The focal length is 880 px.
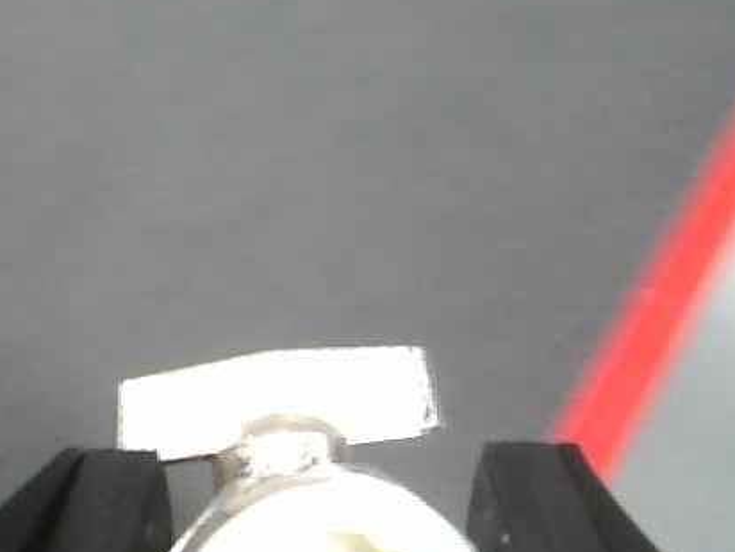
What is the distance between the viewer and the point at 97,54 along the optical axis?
495mm

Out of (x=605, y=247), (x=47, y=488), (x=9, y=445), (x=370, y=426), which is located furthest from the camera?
(x=605, y=247)

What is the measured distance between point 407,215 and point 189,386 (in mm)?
364

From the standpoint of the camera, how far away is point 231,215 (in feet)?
1.636

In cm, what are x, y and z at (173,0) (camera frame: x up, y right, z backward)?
(16.8, -11.8, -52.7)

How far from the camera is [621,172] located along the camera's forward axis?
523 mm

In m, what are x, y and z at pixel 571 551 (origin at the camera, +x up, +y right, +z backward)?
(-0.029, 0.021, -0.095)

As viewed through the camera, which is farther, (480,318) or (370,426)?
(480,318)

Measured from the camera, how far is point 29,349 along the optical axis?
0.415 metres

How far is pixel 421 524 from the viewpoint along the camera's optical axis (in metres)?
0.103

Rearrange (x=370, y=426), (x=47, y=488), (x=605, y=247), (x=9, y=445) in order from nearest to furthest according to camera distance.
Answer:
(x=47, y=488), (x=370, y=426), (x=9, y=445), (x=605, y=247)

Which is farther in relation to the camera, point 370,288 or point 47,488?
point 370,288

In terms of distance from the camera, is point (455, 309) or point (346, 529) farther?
point (455, 309)

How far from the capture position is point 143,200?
47.7 cm

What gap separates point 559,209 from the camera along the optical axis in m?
0.533

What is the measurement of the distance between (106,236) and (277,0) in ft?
0.609

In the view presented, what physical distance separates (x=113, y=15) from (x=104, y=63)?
1.43 inches

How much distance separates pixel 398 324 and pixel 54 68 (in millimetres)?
245

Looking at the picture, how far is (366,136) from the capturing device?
490 mm

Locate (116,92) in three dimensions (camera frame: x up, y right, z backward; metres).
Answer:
(0.104, -0.141, -0.487)

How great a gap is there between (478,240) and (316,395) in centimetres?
35.3

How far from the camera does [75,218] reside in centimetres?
47.2

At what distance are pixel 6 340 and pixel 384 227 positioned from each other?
212 mm
